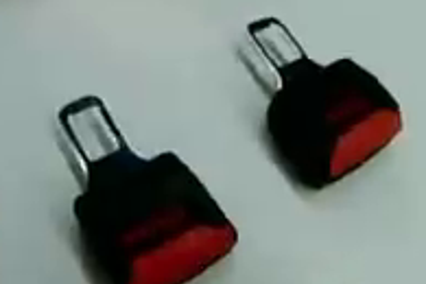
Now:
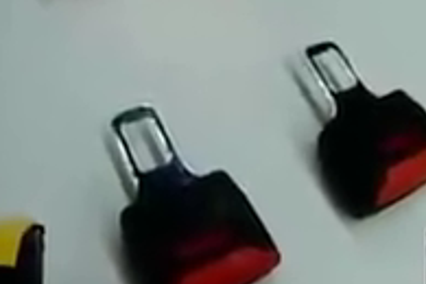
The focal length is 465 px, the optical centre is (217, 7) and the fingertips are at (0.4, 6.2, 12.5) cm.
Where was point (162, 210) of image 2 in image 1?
[114, 197]
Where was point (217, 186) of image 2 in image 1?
[167, 168]
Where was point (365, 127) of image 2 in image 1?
[313, 98]
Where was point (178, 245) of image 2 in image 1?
[134, 230]
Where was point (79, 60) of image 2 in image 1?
[24, 56]
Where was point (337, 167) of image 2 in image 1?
[287, 140]
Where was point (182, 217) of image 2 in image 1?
[135, 202]
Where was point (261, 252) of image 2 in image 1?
[217, 231]
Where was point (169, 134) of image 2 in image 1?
[115, 121]
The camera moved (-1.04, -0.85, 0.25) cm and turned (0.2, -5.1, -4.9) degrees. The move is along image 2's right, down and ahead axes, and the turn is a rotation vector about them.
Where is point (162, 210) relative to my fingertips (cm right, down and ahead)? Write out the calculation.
Match in image 1: (114, 197)
Lens distortion: too large to triangulate
Estimated depth ≈ 16.7 cm
Right of the camera ≈ -2.1 cm
Down from the camera ≈ 7.9 cm
From the fingertips = (right, down, depth) - fingertips = (-2.1, 7.9, 16.7) - (0.4, 6.2, 12.5) = (-2.5, 1.7, 4.2) cm
Between the fingers? no
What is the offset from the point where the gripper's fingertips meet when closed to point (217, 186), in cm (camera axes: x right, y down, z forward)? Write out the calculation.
Match in image 1: (167, 168)
Lens distortion: too large to triangulate
Estimated depth ≈ 17.6 cm
Right of the camera ≈ 0.0 cm
Down from the camera ≈ 7.2 cm
From the fingertips = (right, down, depth) - fingertips = (0.0, 7.2, 17.6) - (0.4, 6.2, 12.5) = (-0.4, 1.0, 5.1) cm
Between the fingers? no
